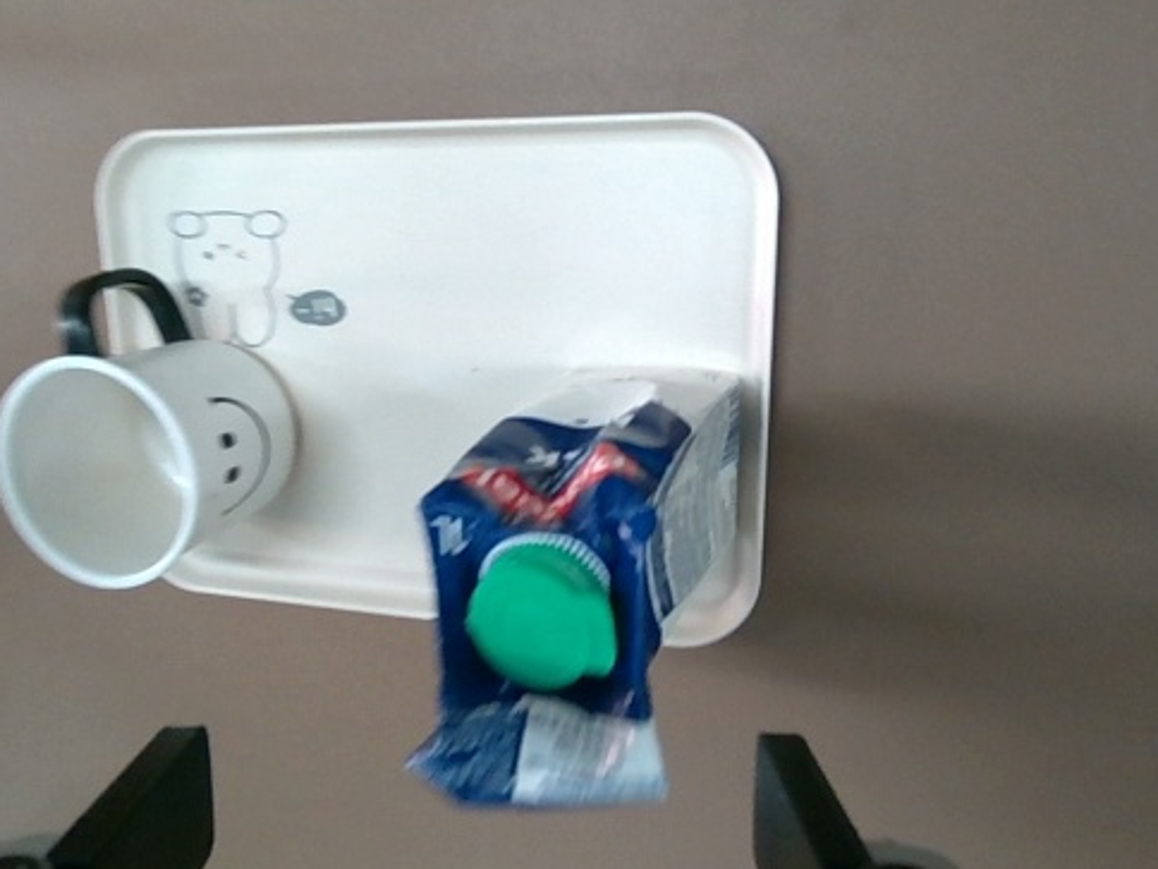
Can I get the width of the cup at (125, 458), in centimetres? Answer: 9.7 centimetres
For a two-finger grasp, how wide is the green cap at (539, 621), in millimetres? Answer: 34 millimetres
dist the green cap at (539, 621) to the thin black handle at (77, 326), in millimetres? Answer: 261 millimetres
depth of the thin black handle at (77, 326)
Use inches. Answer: 14.5 inches
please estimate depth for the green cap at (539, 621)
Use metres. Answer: 0.206 metres
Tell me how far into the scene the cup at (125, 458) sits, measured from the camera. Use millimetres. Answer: 424 millimetres
